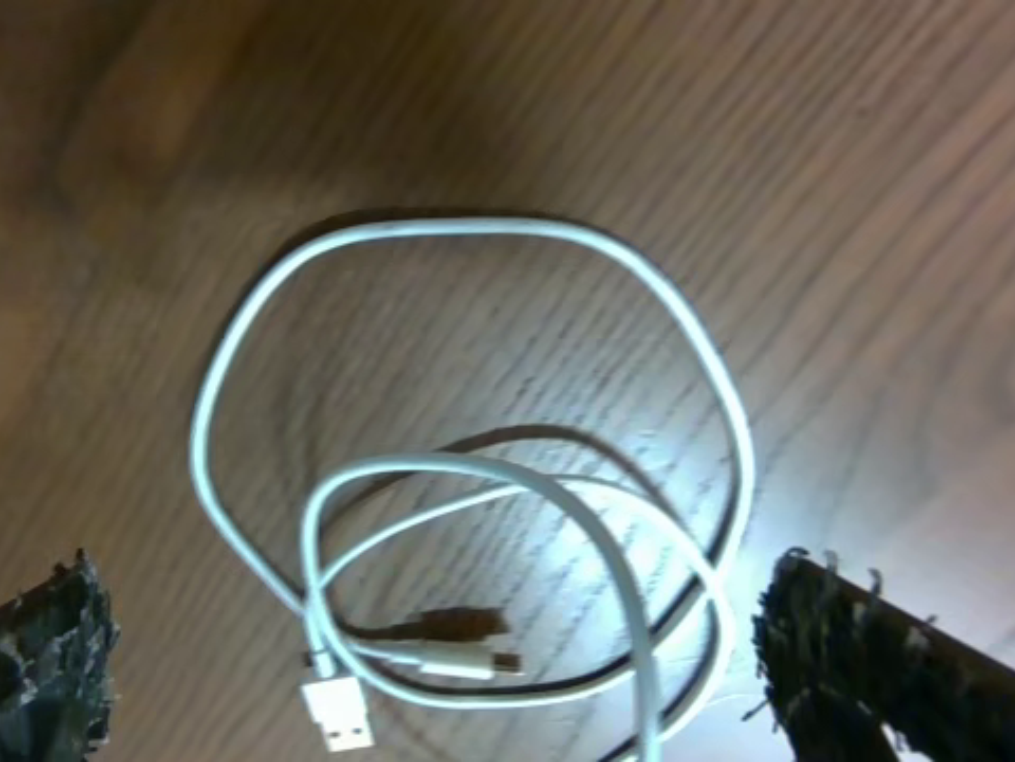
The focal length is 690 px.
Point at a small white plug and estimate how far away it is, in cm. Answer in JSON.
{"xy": [335, 699], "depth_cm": 17.3}
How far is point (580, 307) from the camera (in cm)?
14.1
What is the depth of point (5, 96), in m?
0.125
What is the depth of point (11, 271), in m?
0.136
